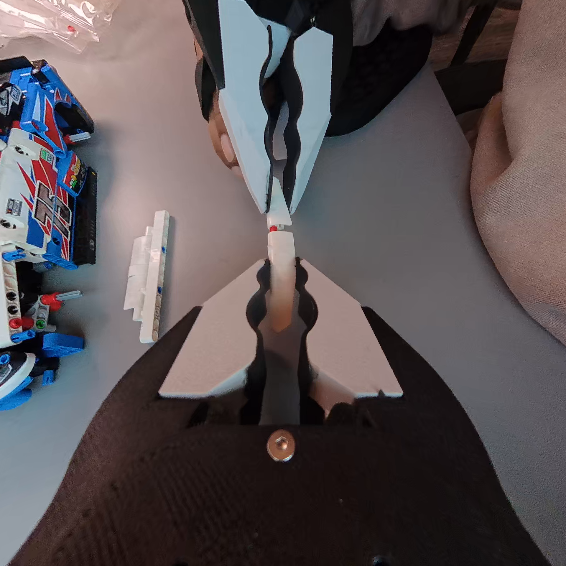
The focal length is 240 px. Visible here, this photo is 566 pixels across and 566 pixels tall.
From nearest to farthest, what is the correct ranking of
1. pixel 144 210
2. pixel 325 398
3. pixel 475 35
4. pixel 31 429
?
pixel 325 398 < pixel 31 429 < pixel 144 210 < pixel 475 35

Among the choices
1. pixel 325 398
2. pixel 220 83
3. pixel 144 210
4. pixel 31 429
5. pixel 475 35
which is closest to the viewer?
pixel 325 398

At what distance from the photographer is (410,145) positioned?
0.673ft

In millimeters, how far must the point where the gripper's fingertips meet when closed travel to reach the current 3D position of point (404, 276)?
84

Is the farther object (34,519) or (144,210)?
(144,210)

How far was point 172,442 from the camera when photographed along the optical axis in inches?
1.99

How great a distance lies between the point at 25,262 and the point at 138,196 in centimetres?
8.9

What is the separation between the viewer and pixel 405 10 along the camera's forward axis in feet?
0.65

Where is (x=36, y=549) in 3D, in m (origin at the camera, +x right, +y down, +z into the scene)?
(-0.042, 0.045, 0.040)

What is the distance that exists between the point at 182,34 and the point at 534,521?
517mm

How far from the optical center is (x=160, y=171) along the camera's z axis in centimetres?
21.3

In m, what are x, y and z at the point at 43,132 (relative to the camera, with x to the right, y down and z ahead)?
(-0.178, -0.112, 0.177)

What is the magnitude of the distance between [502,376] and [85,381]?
0.822 ft

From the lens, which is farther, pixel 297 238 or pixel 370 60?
pixel 370 60

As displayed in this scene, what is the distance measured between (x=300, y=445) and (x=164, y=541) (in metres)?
0.03

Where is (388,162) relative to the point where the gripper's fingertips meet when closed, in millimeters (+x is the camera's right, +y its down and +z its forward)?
(89, -87, 47)

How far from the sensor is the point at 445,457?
0.05 meters

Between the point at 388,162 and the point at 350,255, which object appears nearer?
the point at 350,255

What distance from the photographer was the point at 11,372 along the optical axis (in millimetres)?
124

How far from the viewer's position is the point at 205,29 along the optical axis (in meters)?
0.11

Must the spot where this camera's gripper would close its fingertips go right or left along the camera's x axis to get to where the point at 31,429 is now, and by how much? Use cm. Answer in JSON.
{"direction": "left", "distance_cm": 14.9}

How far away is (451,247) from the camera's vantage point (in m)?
0.17

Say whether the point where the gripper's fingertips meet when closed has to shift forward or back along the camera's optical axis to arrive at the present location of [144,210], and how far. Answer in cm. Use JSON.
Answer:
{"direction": "forward", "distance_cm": 4.5}

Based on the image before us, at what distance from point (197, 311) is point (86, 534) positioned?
0.201ft

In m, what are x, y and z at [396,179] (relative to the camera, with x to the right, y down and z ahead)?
(0.092, -0.084, 0.192)

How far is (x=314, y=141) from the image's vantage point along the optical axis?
142 millimetres

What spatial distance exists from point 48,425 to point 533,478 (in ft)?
0.87
